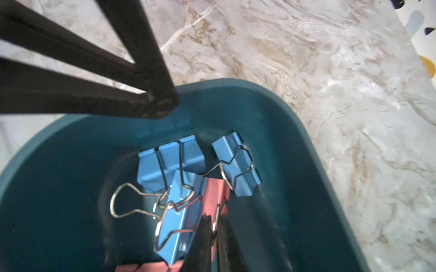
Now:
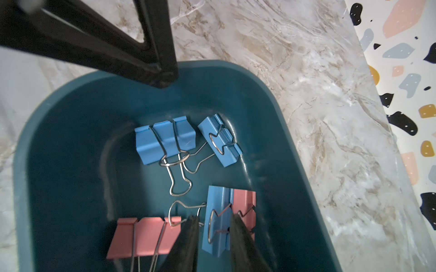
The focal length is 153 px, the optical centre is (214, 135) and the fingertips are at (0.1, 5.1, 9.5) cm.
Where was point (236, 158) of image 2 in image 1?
[251, 189]
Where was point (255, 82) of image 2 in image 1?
[270, 99]
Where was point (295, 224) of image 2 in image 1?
out of view
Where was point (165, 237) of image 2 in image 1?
out of view
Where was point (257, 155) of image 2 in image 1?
[279, 183]
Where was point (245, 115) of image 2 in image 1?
[262, 137]
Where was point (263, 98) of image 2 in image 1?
[282, 116]
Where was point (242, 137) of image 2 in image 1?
[261, 162]
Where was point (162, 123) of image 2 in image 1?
[168, 144]
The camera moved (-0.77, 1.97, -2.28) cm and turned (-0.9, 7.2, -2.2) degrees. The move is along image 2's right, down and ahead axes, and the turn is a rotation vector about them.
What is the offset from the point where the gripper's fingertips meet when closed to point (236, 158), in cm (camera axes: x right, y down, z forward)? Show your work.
Match in image 1: (251, 189)
Lens distortion: small
Without the rotation = (251, 189) rotated by (0.9, -7.2, 2.2) degrees = (229, 186)
Shift in y = 186 - 158 = 28 px
Pixels from centre = 186 - 135 = 51 px
Depth = (focal length * move down - pixels from centre * move ahead) / shift = (153 * 1.97 - 51 * (-2.28)) / 28 = (301.41 - (-116.28)) / 28 = 417.69 / 28 = 14.9 cm
Right of the camera = (x - centre x) * depth / focal length = (236 - 214) * 14.9 / 153 = 2.1 cm
Down from the camera = (y - centre y) * depth / focal length = (158 - 135) * 14.9 / 153 = 2.2 cm
Offset = (right, down, depth) - fingertips = (2.1, 2.2, 14.9) - (0.1, 5.1, 9.5) = (2.0, -2.9, 5.4) cm
Would the fingertips close on that exact spot? no
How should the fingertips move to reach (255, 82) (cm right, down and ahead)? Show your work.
Match in image 1: (270, 99)
Lens distortion: small, but non-square pixels can throw off triangulation
Depth: about 12.7 cm
Right of the camera: about 3.4 cm
Down from the camera: about -4.0 cm
Offset = (right, down, depth) - fingertips = (3.4, -4.0, 12.7) - (0.1, 5.1, 9.5) = (3.3, -9.1, 3.2) cm
Would the fingertips close on that exact spot? no
